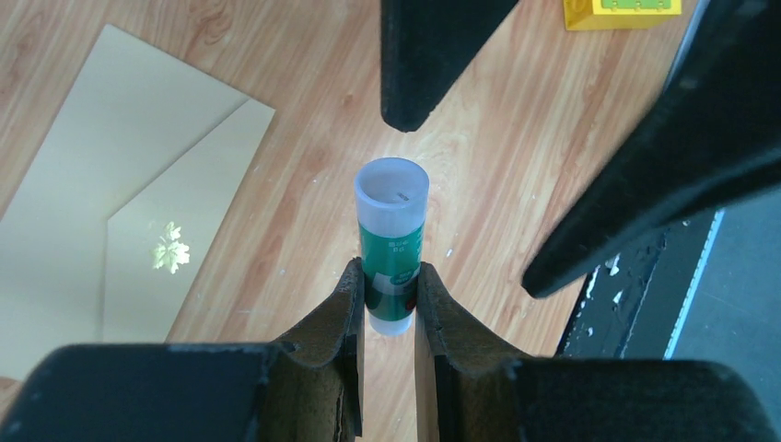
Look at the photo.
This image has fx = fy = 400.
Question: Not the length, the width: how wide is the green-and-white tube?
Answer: Looks like 17 mm.

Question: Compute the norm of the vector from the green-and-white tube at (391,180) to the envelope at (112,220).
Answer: About 229 mm, straight-line.

